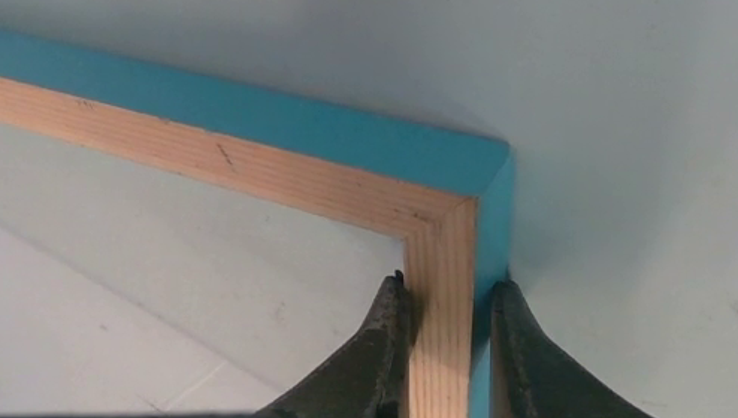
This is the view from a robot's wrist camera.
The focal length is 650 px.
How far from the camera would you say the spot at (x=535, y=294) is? 140 mm
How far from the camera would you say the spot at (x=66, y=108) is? 171 mm
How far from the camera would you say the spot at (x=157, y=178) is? 195 mm
